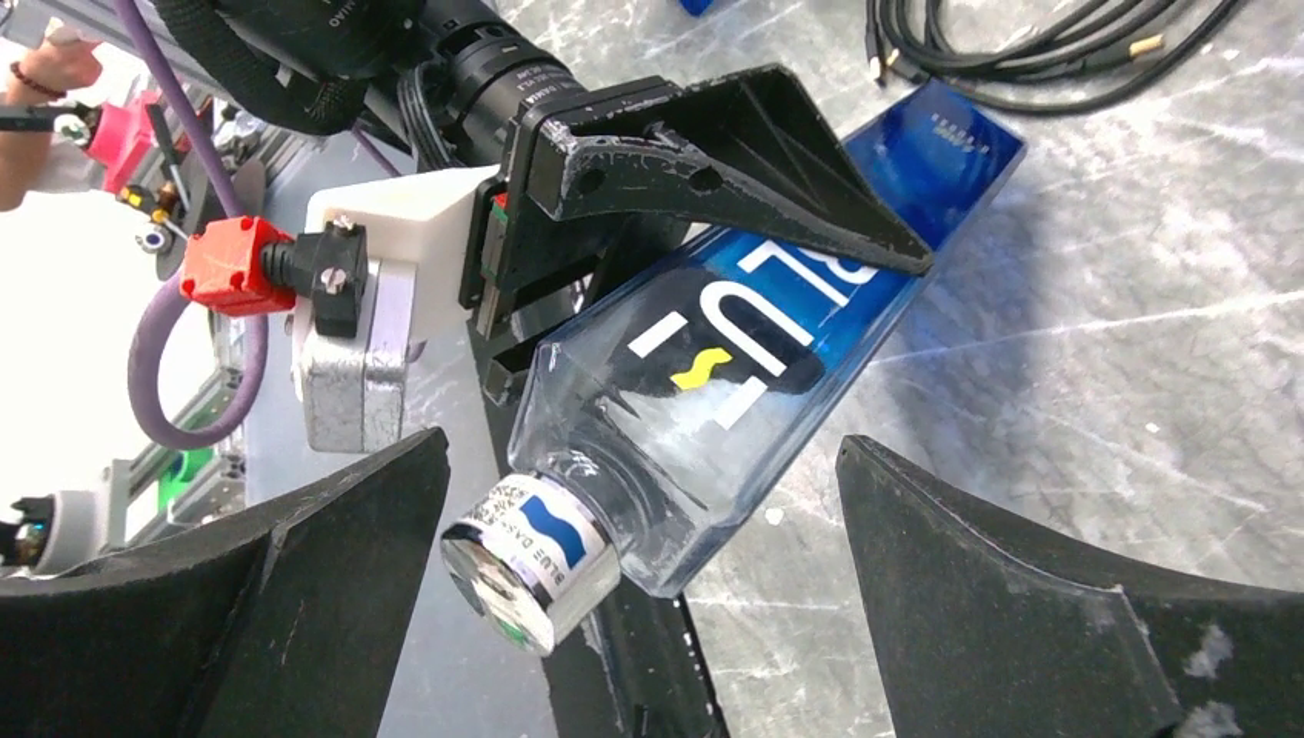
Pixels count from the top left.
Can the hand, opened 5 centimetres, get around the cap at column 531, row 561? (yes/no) yes
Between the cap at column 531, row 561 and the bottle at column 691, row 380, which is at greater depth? the bottle
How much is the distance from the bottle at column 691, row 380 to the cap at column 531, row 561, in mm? about 54 millimetres
